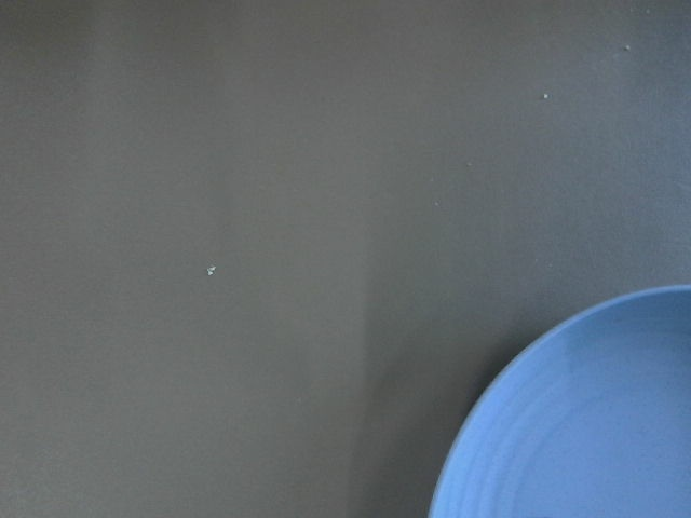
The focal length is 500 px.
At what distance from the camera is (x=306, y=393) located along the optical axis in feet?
0.701

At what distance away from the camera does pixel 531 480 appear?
0.215 meters

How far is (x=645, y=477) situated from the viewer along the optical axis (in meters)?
0.220

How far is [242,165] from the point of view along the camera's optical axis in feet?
0.710

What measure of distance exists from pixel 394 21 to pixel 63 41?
144 millimetres

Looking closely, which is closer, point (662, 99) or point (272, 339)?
point (272, 339)

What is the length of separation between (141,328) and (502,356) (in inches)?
6.13

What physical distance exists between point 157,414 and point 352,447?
0.271ft

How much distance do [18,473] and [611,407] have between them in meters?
0.250

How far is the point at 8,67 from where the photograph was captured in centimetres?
21.0

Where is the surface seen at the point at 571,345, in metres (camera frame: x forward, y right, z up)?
(0.207, 0.093, -0.035)

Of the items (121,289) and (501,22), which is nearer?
(121,289)

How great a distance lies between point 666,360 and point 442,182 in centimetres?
12.5

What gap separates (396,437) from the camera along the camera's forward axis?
0.216m

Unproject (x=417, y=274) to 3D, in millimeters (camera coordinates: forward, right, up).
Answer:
(221, 31, -6)

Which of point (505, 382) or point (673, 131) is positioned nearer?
point (505, 382)

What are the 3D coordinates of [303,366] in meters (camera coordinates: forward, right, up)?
(0.214, -0.018, -0.045)

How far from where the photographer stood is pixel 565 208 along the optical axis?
0.751ft

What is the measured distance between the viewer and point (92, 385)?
20.6 centimetres

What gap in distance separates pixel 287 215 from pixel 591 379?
14.9cm

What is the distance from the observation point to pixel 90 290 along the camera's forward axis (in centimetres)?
20.8
